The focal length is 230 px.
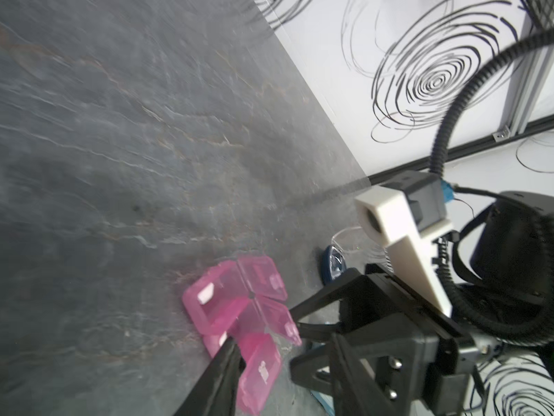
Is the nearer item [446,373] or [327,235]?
[446,373]

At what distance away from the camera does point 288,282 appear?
0.815ft

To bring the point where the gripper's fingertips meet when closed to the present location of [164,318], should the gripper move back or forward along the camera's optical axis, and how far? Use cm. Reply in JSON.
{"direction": "forward", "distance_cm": 4.0}

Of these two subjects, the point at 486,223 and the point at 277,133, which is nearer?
the point at 486,223

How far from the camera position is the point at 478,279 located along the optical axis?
0.588ft

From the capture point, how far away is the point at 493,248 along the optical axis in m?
0.17

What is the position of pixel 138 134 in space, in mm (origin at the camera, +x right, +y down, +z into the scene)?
(-87, -43, 150)

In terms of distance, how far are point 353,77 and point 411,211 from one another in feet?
1.55

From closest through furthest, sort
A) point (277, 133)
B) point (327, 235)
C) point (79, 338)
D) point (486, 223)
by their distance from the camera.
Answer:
point (79, 338)
point (486, 223)
point (277, 133)
point (327, 235)

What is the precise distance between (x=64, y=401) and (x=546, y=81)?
0.91 meters

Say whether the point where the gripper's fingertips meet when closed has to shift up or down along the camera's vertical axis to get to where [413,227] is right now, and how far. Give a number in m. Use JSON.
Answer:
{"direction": "up", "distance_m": 0.040}

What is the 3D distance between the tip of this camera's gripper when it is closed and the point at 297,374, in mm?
70

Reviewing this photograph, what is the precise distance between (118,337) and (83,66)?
13.8 centimetres

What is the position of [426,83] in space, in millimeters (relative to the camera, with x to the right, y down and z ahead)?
(354, -276, 543)

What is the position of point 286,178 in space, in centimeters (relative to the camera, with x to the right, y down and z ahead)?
(1.3, -3.5, 30.3)

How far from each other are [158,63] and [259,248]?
0.528 feet

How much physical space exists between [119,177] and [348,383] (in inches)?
5.67

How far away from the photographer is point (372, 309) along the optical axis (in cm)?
19.1

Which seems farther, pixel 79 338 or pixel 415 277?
pixel 415 277

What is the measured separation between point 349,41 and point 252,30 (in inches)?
8.96

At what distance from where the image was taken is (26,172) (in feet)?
0.34

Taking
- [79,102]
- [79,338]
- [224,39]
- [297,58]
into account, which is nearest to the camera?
[79,338]

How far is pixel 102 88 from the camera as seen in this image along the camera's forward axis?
0.14 meters

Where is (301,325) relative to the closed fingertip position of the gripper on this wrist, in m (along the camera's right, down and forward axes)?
(0.018, 0.039, 0.096)

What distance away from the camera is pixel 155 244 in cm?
14.1

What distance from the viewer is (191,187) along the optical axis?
174mm

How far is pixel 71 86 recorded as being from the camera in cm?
12.6
